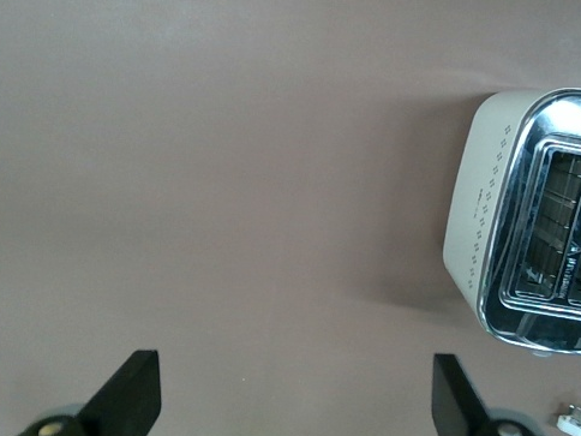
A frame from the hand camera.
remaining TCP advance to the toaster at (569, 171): 28 centimetres
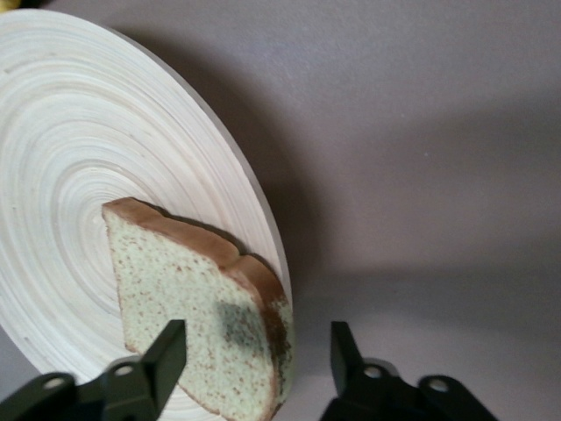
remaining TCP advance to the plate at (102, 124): 6 centimetres
